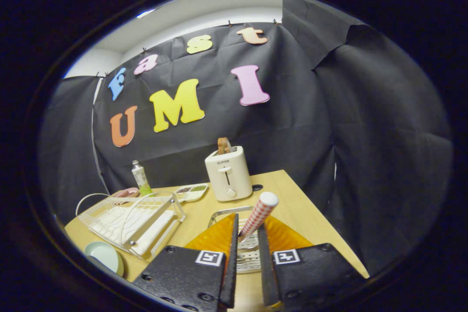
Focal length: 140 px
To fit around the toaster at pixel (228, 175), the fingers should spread 12.2 cm.
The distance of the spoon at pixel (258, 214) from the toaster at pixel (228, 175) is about 31.6 cm.
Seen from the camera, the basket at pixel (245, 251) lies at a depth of 18.5 cm.
